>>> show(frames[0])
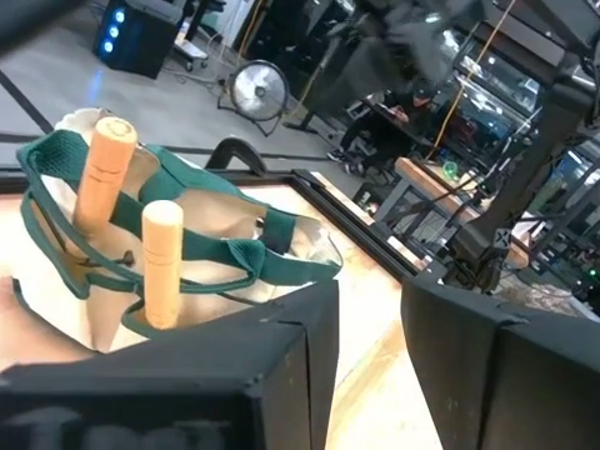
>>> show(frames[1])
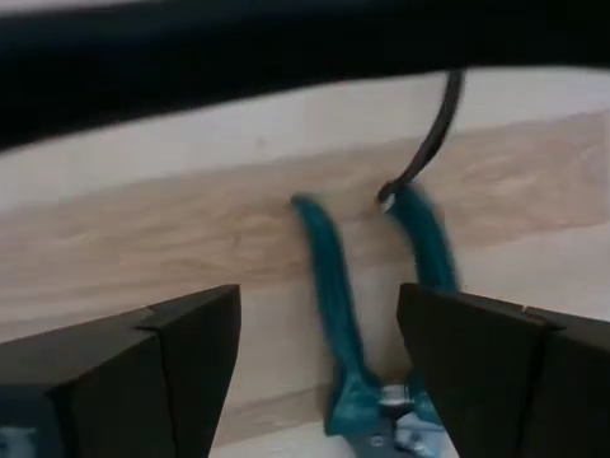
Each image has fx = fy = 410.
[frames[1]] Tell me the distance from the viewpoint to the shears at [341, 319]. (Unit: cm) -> 16
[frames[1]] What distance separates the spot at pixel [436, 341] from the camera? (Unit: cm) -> 10
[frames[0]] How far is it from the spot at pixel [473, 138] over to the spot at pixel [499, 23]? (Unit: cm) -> 138
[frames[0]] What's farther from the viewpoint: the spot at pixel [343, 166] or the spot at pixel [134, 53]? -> spot at pixel [343, 166]
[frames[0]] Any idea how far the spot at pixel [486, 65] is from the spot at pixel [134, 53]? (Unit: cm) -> 384
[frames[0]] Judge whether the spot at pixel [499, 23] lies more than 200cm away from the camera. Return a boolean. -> true
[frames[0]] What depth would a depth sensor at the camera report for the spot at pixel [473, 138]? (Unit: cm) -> 449
